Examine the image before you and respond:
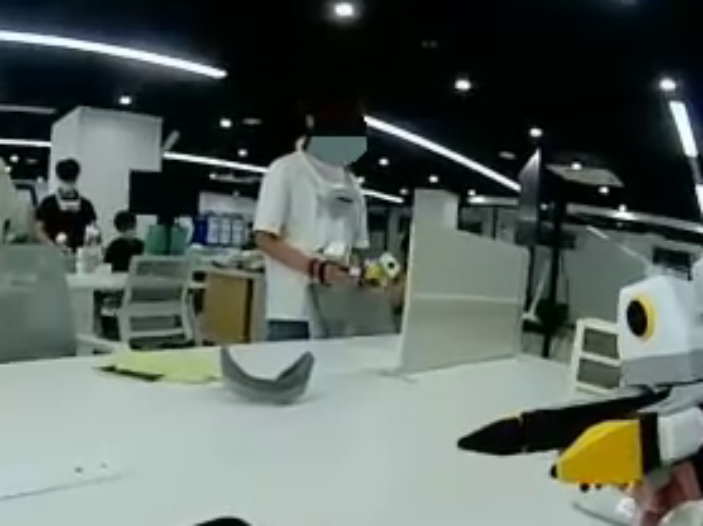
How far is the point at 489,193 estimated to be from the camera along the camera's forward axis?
6942mm

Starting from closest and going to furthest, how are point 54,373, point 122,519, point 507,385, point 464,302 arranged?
point 122,519 → point 54,373 → point 507,385 → point 464,302

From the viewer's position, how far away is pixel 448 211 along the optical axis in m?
6.871

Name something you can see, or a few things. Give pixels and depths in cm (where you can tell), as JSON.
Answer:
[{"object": "laptop", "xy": [469, 294], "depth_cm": 147.6}, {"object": "white strip", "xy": [1, 484], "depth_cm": 44.5}, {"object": "yellow sheet", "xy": [163, 355]}]

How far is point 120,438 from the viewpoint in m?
0.641

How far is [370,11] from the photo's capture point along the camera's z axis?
3958mm

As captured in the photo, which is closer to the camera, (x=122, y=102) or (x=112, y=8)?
(x=112, y=8)

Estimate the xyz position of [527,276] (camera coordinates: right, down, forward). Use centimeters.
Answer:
(61.5, 2.2, 180.1)

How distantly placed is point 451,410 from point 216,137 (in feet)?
19.852

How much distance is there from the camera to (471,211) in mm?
6963

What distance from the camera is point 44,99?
202.15 inches

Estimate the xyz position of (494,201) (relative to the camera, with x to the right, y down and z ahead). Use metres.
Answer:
(1.883, -0.858, 6.820)

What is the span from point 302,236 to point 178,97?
457.9 cm

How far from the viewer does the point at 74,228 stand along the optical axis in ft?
12.905

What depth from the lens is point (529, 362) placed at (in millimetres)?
1696

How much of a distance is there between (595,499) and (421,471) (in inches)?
9.72

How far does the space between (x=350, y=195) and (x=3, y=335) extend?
4.154ft

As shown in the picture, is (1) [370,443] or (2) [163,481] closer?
(2) [163,481]
